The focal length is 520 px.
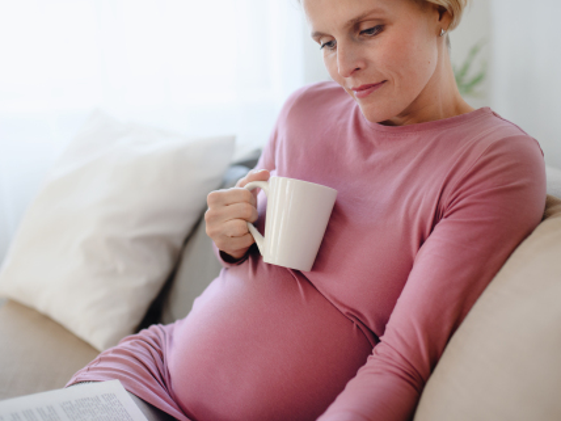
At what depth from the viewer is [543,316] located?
1.86 feet

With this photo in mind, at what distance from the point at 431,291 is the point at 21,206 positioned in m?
1.77

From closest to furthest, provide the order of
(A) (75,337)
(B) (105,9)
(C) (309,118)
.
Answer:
(C) (309,118), (A) (75,337), (B) (105,9)

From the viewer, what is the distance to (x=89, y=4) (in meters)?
1.81

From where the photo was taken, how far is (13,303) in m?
1.44

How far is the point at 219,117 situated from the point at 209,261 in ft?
2.64

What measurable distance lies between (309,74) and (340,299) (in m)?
1.21

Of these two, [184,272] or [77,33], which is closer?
[184,272]

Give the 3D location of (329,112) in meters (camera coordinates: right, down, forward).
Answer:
(0.10, -0.19, 1.02)

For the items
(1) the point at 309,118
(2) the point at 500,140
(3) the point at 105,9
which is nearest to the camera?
(2) the point at 500,140

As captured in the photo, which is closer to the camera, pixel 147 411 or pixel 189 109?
pixel 147 411

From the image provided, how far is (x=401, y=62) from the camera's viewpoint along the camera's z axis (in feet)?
2.67

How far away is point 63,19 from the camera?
1.82m

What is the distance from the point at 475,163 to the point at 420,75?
187 millimetres

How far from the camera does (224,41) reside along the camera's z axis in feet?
6.05

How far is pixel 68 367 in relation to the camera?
3.81ft

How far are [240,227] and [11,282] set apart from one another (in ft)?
2.72

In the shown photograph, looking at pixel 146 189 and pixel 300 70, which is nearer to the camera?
pixel 146 189

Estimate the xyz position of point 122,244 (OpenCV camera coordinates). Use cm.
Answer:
(-39, 8, 129)

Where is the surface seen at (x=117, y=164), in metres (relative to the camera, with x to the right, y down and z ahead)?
(-0.43, -0.12, 1.39)

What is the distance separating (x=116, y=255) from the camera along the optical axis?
1280 millimetres

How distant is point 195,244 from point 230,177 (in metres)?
0.20

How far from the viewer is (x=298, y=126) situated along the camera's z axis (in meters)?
1.02
